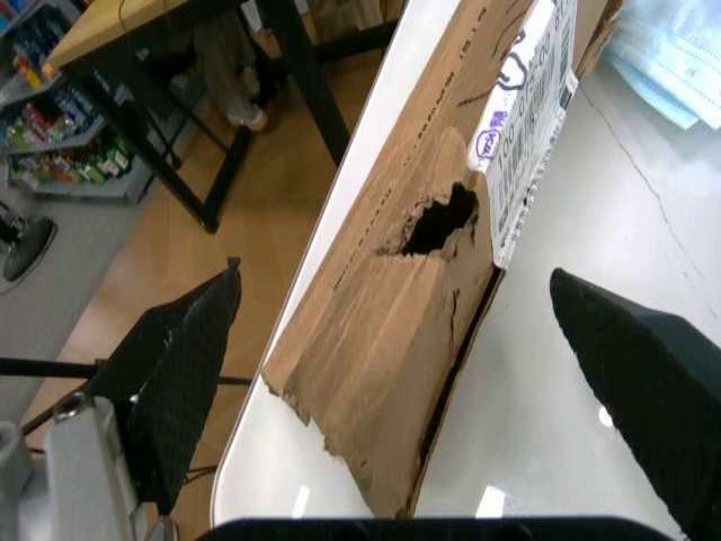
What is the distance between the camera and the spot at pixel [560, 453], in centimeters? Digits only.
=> 13.6
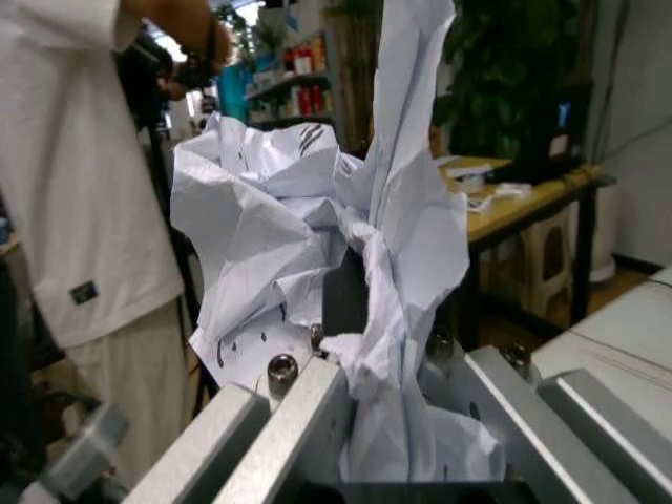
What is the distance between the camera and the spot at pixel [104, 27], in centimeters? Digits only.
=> 58.4
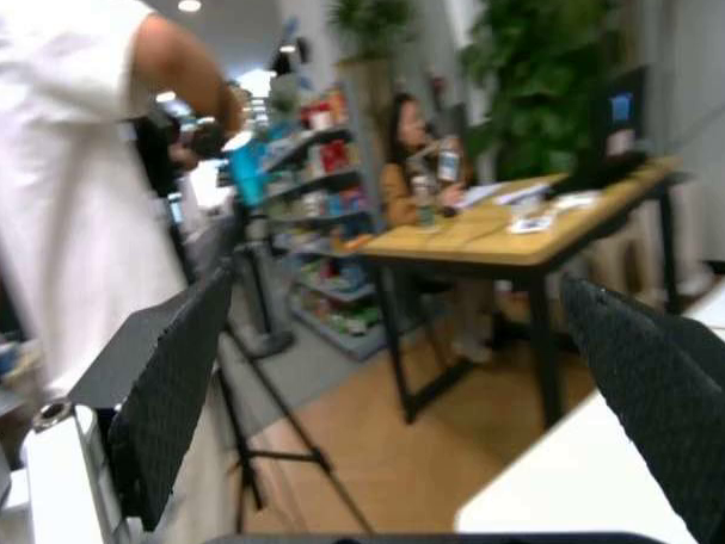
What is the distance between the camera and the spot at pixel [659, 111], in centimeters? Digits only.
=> 211.6
